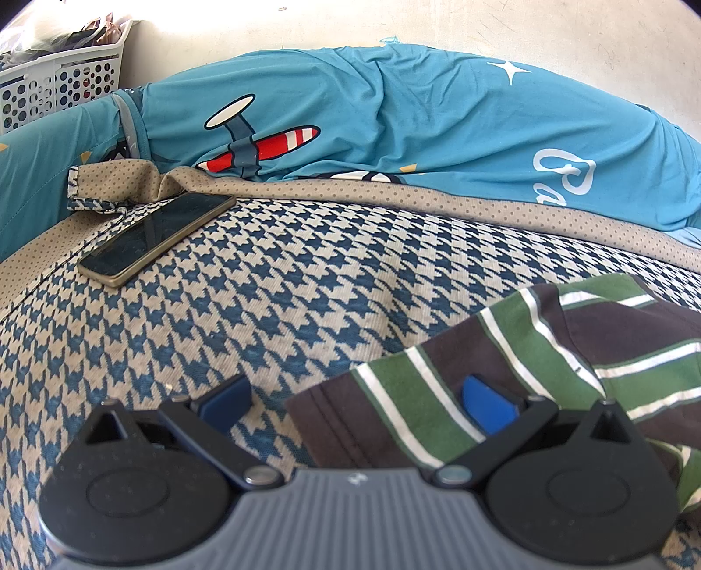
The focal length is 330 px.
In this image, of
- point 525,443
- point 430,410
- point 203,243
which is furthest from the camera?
point 203,243

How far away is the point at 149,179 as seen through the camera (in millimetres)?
348

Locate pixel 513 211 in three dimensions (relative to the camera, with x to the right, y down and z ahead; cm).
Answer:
(15.5, -8.9, 29.1)

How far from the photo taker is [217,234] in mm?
260

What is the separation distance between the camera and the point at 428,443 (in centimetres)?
12.4

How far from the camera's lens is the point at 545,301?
176mm

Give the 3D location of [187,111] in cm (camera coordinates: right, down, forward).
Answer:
(-23.0, -25.4, 33.8)

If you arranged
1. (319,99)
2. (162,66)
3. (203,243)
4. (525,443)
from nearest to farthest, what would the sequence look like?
(525,443)
(203,243)
(319,99)
(162,66)

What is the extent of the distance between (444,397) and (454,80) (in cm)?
31.6

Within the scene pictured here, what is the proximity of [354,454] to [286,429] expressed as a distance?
35 mm

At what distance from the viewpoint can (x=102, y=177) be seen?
294mm

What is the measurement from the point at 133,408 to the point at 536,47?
54.9cm

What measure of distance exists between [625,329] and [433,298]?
5.28 inches

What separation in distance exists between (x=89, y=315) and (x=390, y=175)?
11.81 inches

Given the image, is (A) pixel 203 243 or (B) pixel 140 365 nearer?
(B) pixel 140 365

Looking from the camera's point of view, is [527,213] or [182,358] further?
[527,213]

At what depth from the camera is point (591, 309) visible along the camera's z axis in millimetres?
166

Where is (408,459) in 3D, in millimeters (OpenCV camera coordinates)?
(20, 63, 119)

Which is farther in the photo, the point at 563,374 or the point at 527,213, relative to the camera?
the point at 527,213

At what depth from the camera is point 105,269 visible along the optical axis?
0.666 feet

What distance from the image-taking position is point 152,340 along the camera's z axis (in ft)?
0.543

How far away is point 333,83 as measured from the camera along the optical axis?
0.985ft

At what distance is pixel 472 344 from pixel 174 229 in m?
0.260
